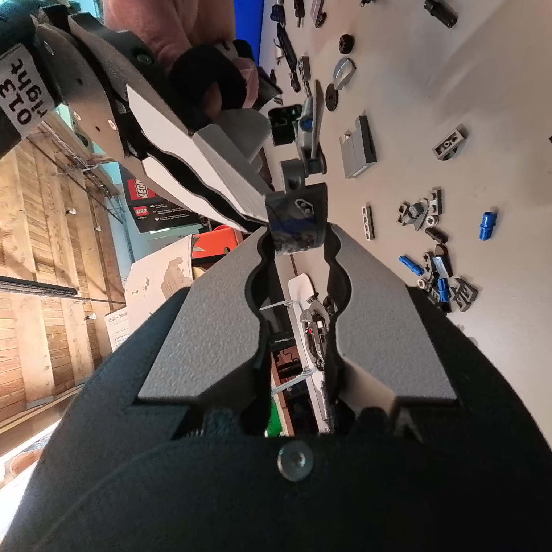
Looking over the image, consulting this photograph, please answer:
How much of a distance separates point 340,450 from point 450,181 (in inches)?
6.83

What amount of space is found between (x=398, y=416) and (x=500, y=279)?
0.136m

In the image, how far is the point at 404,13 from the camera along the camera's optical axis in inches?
6.49

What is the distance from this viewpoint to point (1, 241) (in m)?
4.202

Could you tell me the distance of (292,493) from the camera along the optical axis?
0.048 metres

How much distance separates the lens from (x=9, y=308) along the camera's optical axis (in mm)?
4124

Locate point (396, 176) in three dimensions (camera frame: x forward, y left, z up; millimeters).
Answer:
(212, -94, 78)

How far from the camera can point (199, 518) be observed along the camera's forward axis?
0.153 feet

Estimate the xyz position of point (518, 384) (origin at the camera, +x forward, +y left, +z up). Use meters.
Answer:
(0.158, -0.137, -0.060)

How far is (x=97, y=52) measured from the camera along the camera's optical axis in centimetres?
13.5

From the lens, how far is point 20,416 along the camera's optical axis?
3.659m

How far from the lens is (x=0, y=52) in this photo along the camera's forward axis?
0.143 meters

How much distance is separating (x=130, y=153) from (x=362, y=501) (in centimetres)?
20.5

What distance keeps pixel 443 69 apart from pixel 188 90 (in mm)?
140

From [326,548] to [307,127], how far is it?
0.326 ft

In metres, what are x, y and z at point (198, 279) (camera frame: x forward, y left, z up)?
(0.099, 0.025, 0.000)

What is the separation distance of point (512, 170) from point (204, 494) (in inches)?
6.80

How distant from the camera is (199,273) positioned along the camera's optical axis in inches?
20.04
